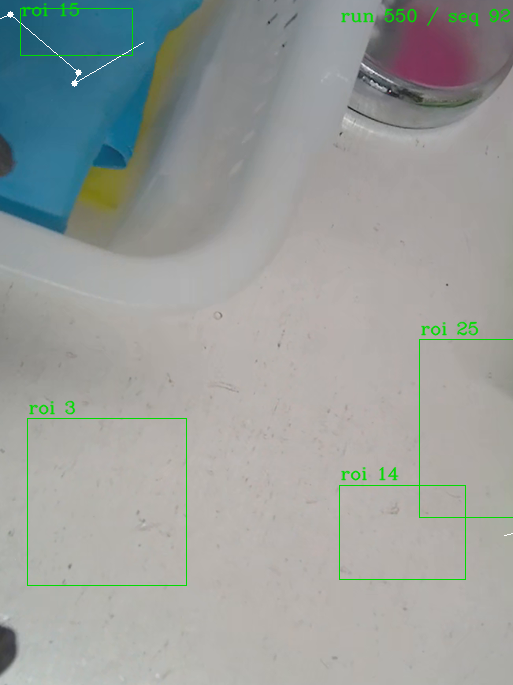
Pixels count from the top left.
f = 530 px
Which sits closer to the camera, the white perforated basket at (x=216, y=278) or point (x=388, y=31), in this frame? the white perforated basket at (x=216, y=278)
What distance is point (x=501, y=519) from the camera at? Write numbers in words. ten inches
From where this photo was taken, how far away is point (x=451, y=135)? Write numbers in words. eleven inches
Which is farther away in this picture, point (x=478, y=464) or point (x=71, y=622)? point (x=478, y=464)
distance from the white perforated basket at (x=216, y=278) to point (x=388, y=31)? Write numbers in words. eight inches
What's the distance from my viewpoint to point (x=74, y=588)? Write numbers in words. eight inches
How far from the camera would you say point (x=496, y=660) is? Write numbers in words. ten inches
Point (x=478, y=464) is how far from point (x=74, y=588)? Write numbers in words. seven inches
